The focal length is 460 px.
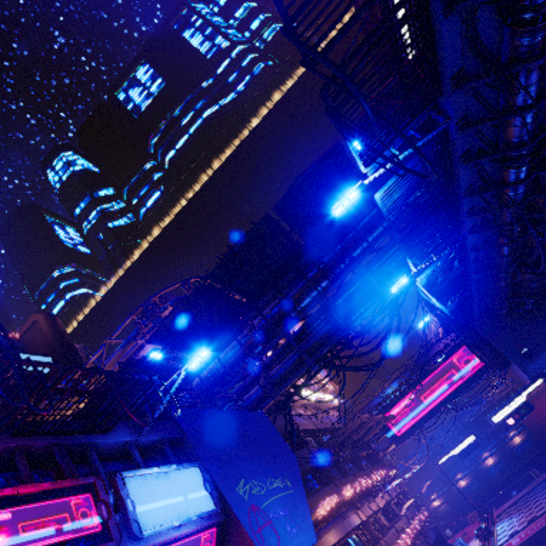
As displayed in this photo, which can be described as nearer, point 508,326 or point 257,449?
point 257,449

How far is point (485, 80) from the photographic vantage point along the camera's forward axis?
957 centimetres

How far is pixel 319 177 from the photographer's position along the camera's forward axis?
21.4m

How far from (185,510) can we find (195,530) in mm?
684

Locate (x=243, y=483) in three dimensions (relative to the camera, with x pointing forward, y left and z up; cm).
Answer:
(1473, 100, -723)

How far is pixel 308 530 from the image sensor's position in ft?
50.6

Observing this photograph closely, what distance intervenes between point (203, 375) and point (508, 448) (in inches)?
2256

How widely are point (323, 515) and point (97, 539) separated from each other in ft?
72.3

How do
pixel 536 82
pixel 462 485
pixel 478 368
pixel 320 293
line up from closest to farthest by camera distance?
1. pixel 536 82
2. pixel 320 293
3. pixel 478 368
4. pixel 462 485

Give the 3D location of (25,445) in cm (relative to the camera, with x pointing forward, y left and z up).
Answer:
(953, 540, -379)

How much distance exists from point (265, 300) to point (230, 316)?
204cm

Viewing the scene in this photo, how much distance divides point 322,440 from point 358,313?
1781 cm

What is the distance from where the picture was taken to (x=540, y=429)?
204 ft

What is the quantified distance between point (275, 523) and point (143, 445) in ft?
17.0

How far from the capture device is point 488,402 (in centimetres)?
6507

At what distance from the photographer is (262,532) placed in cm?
1326

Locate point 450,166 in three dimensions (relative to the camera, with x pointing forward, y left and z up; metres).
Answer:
(13.09, -4.90, 2.81)

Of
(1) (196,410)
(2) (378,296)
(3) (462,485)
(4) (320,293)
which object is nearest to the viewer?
(1) (196,410)

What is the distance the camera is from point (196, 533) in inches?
463

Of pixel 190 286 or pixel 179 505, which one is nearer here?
pixel 179 505

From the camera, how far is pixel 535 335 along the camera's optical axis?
94.1ft

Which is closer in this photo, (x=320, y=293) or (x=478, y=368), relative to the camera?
(x=320, y=293)

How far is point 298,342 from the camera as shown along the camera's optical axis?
24.3 meters
